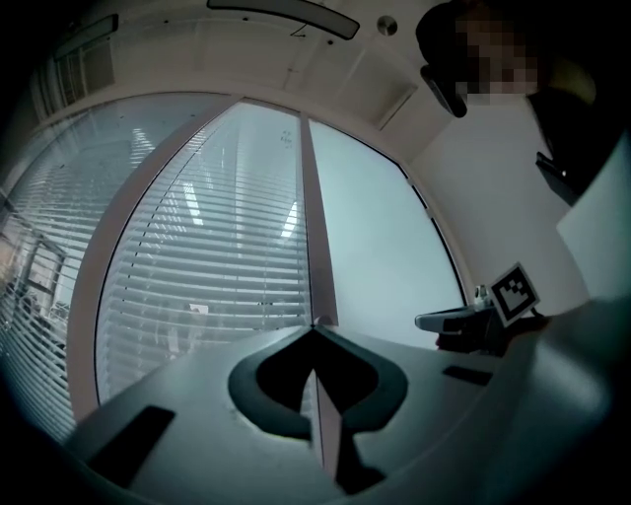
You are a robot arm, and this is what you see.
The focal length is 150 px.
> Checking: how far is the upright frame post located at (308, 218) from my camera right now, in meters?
0.354
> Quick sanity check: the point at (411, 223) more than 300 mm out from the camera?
Yes
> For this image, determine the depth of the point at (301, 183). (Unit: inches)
16.3
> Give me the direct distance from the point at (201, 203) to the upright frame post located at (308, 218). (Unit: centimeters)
24.4
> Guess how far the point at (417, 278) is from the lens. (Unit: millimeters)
487
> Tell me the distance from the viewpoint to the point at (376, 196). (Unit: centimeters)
61.2
